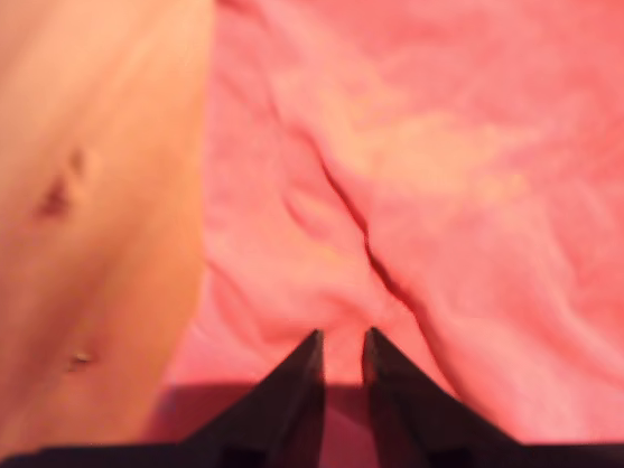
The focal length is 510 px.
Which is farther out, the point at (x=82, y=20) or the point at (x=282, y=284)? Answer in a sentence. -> From the camera's viewpoint, the farther of the point at (x=82, y=20) and the point at (x=282, y=284) is the point at (x=82, y=20).
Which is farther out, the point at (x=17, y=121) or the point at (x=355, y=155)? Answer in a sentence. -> From the camera's viewpoint, the farther of the point at (x=17, y=121) and the point at (x=355, y=155) is the point at (x=17, y=121).
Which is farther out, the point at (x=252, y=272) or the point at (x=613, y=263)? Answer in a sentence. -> From the camera's viewpoint, the farther of the point at (x=252, y=272) and the point at (x=613, y=263) is the point at (x=252, y=272).
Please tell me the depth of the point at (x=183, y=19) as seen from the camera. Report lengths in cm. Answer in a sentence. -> The range from the camera to the point at (x=183, y=19) is 18.3 centimeters.
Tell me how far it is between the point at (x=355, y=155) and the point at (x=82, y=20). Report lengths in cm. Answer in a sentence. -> The point at (x=82, y=20) lies at a distance from the point at (x=355, y=155) of about 12.2 centimeters.
